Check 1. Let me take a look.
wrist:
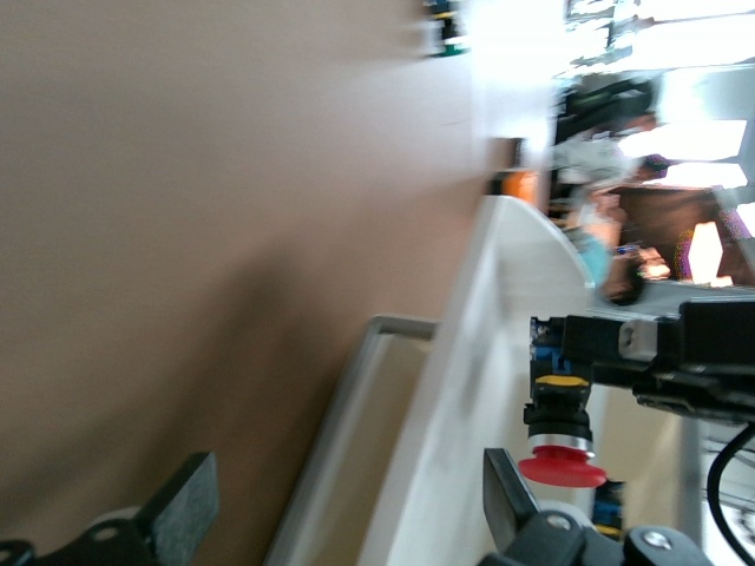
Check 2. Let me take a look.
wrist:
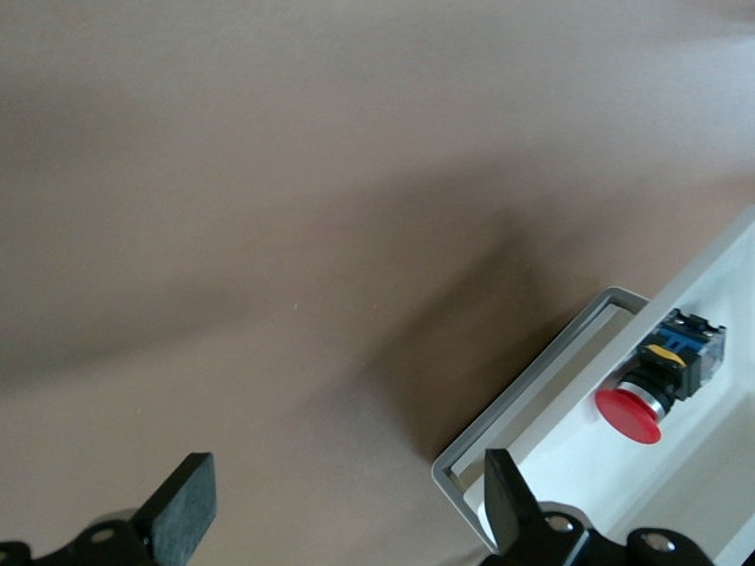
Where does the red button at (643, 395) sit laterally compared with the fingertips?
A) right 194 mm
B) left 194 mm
A) right 194 mm
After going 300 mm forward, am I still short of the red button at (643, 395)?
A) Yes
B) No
B) No
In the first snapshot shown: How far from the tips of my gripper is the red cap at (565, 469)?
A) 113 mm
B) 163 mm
B) 163 mm
